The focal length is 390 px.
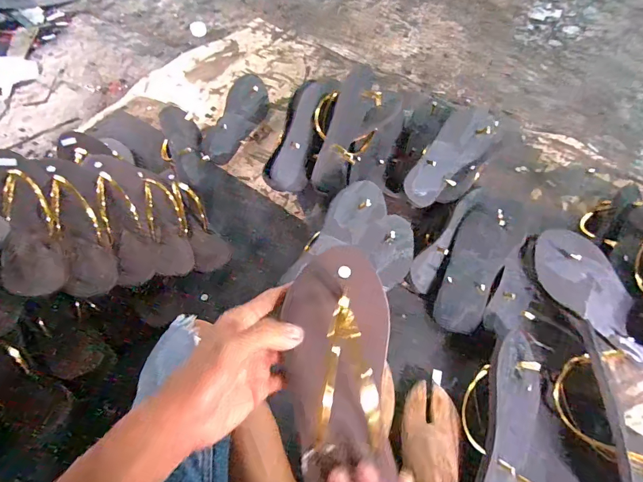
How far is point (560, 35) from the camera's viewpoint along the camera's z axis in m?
1.125

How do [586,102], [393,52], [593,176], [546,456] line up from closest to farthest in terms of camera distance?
1. [546,456]
2. [593,176]
3. [586,102]
4. [393,52]

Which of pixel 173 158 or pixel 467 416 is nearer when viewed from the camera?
pixel 467 416

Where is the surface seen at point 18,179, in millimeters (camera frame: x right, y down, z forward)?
(-442, -90, 562)

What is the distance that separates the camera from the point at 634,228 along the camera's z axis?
25.94 inches

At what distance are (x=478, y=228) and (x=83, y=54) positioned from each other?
1191 mm

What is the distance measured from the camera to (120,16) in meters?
1.293

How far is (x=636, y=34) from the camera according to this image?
1.087 m

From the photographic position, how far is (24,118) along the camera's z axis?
0.999 m

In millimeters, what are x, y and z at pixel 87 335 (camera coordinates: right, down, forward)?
(-394, 159, 649)

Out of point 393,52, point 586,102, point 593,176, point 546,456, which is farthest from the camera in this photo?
point 393,52

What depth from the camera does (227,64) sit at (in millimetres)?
1046

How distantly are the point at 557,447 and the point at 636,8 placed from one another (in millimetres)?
1316

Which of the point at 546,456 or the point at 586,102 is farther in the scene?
the point at 586,102

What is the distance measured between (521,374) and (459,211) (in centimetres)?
29.5

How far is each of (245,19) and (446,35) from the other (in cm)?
60.9

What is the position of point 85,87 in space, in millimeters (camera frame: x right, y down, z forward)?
(-642, -417, 1048)

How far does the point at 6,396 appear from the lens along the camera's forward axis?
0.571m

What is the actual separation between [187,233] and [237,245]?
100 millimetres

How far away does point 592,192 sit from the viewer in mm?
788

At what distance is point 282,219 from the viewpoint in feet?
2.744

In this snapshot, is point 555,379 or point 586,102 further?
point 586,102

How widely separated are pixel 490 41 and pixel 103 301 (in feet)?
3.951
